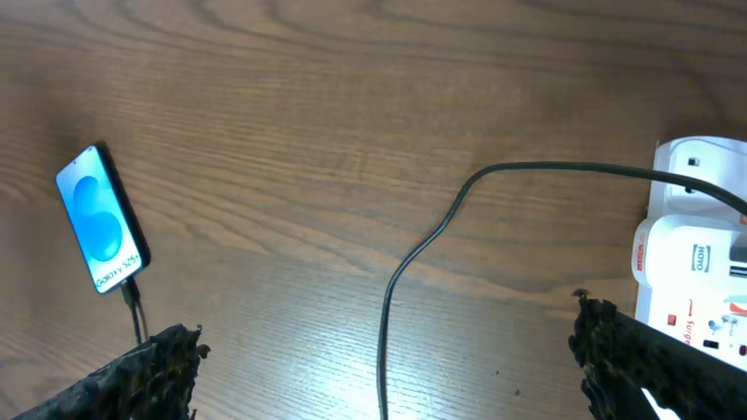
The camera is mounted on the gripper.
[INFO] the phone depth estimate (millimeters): 406
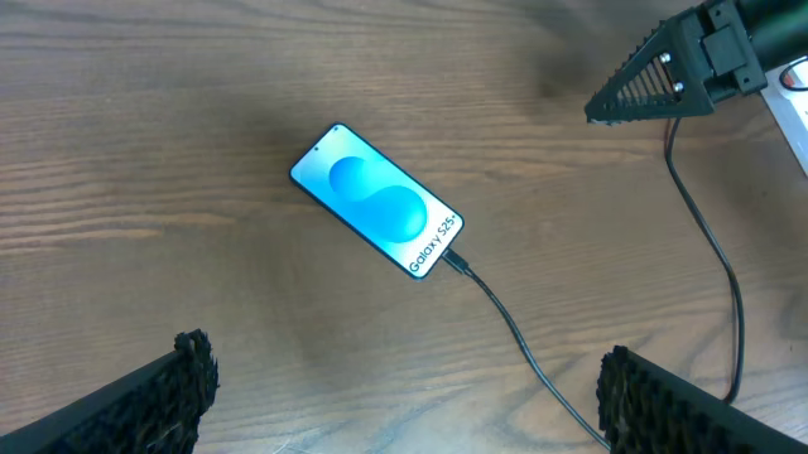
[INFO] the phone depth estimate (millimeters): 378
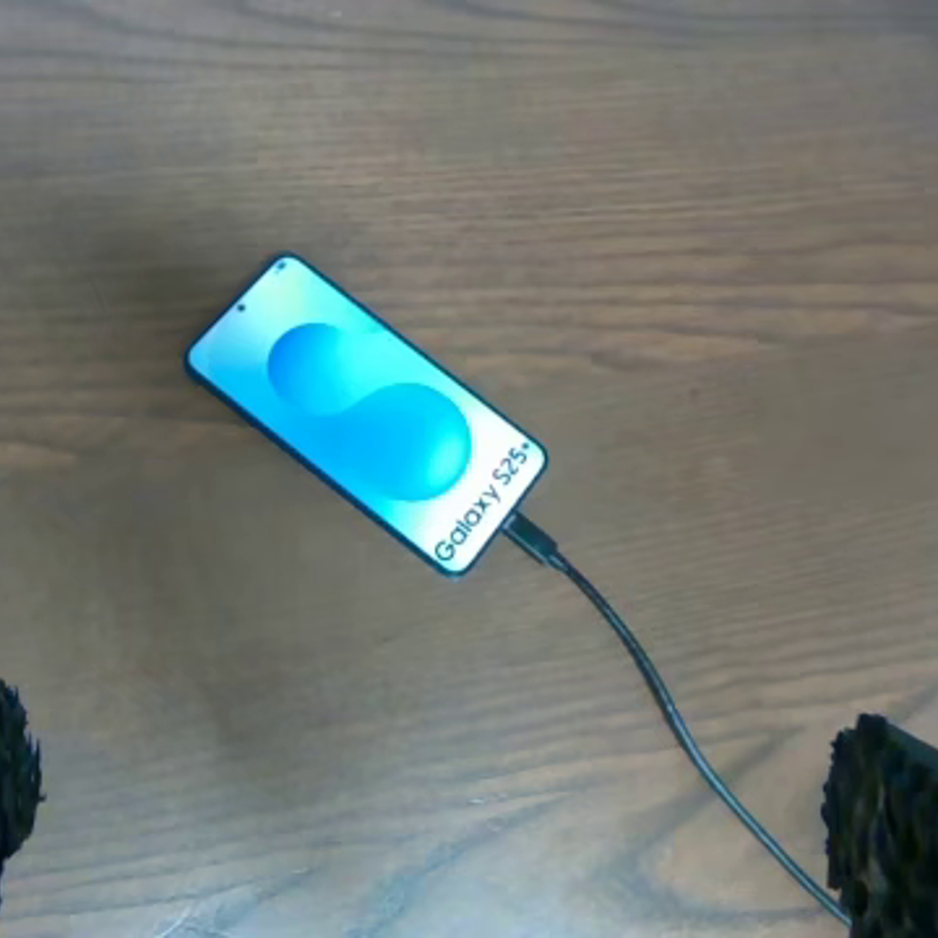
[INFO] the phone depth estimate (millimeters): 376
